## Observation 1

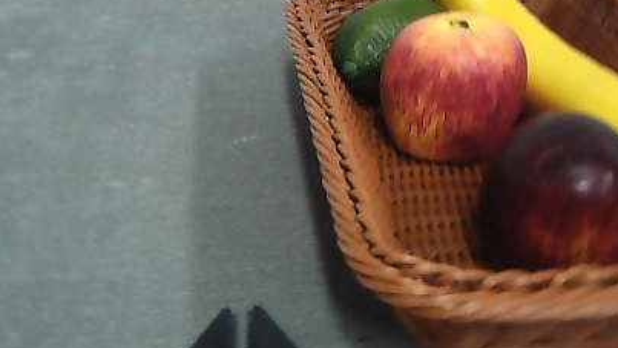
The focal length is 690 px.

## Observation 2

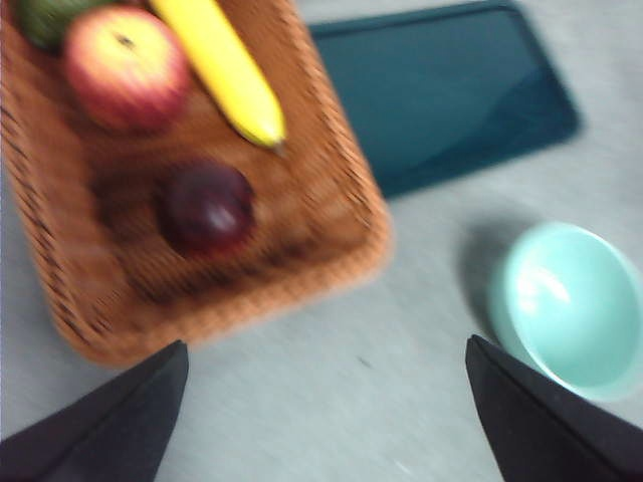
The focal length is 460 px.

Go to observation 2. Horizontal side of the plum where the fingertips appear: right
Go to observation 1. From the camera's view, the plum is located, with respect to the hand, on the right.
